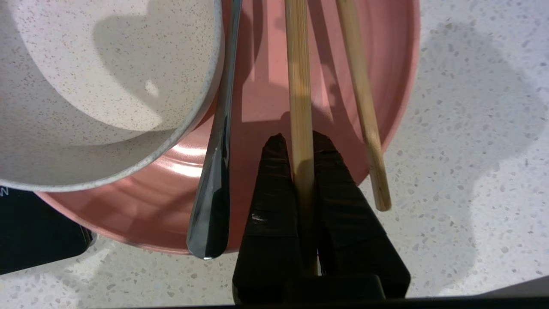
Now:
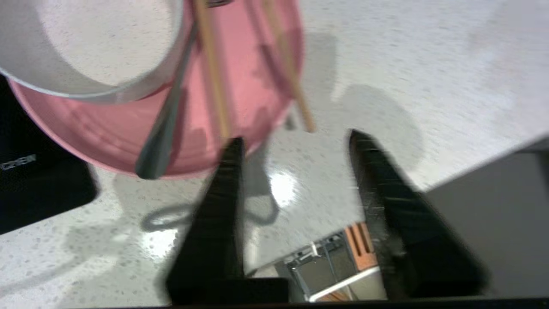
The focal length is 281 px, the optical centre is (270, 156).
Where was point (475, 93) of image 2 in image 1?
out of view
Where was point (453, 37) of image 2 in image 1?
out of view
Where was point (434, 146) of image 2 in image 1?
out of view
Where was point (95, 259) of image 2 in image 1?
out of view
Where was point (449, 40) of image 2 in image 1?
out of view
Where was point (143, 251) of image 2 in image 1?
out of view
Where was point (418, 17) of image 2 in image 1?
out of view
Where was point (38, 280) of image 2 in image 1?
out of view
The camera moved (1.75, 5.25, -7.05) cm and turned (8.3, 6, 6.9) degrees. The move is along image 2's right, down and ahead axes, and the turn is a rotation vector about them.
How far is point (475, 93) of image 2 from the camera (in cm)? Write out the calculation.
In image 1: out of view, so can't triangulate
Depth: about 24.4 cm
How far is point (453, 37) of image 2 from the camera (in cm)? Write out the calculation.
In image 1: out of view, so can't triangulate
Depth: about 24.0 cm
